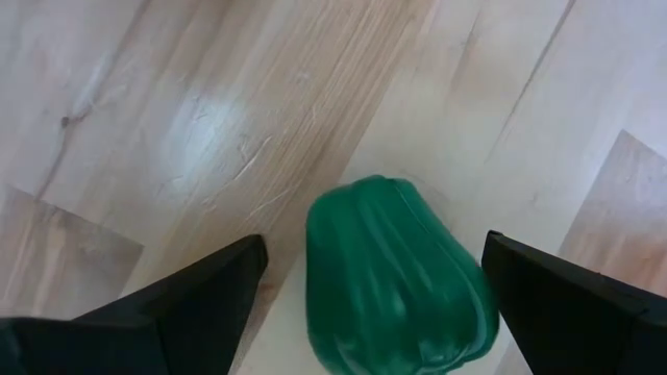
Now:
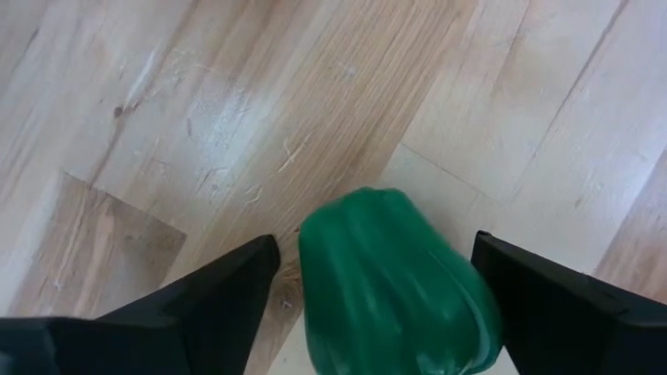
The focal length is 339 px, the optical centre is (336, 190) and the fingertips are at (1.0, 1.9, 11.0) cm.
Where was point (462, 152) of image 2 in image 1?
[420, 154]
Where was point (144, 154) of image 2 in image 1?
[94, 165]
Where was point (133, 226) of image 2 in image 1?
[87, 239]
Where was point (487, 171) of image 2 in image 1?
[445, 172]
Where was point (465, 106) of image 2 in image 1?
[421, 109]
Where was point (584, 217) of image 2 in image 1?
[540, 212]
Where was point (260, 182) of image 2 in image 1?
[217, 190]
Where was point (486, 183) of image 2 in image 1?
[444, 184]
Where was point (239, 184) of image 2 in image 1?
[196, 193]
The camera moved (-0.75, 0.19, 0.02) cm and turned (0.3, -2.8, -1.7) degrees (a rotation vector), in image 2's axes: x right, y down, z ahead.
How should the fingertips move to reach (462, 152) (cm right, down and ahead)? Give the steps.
Same point in image 1: (420, 154)
Lens distortion: small
Corrected for the turn = (420, 154) rotated by (-0.3, 2.8, 1.7) degrees = (439, 158)
Shift in x = 439 − 462 = -23 px
Pixels from centre = 439 − 336 = 103 px
Depth = (focal length × move right − pixels from centre × move ahead) ÷ shift = (339 × (-0.75) − 103 × 0.02) ÷ (-23) = (-254.25 − 2.06) ÷ (-23) = -256.31 ÷ (-23) = 11.1 cm
Right of the camera = (x − centre x) × depth ÷ focal length = (462 − 336) × 11.1 ÷ 339 = 4.1 cm
Down from the camera = (y − centre y) × depth ÷ focal length = (152 − 190) × 11.1 ÷ 339 = -1.2 cm
From the fingertips = (right, down, depth) − fingertips = (4.1, -1.2, 11.1) − (1.0, 1.9, 11.0) = (3.1, -3.1, 0.1) cm
If I closed now, would that point be between the fingertips? no
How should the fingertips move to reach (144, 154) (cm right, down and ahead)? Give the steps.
Same point in image 1: (94, 165)
Lens distortion: small
Corrected for the turn = (94, 165) rotated by (-0.3, 2.8, 1.7) degrees = (119, 161)
Shift in x = 119 − 144 = -25 px
Pixels from centre = 119 − 336 = -217 px
Depth = (focal length × move right − pixels from centre × move ahead) ÷ shift = (339 × (-0.75) − (-217) × 0.02) ÷ (-25) = (-254.25 − (-4.34)) ÷ (-25) = -249.91 ÷ (-25) = 10.0 cm
Right of the camera = (x − centre x) × depth ÷ focal length = (144 − 336) × 10.0 ÷ 339 = -5.7 cm
Down from the camera = (y − centre y) × depth ÷ focal length = (154 − 190) × 10.0 ÷ 339 = -1.1 cm
From the fingertips = (right, down, depth) − fingertips = (-5.7, -1.1, 10.0) − (1.0, 1.9, 11.0) = (-6.7, -3.0, -1.0) cm
If I closed now, would that point be between the fingertips? no
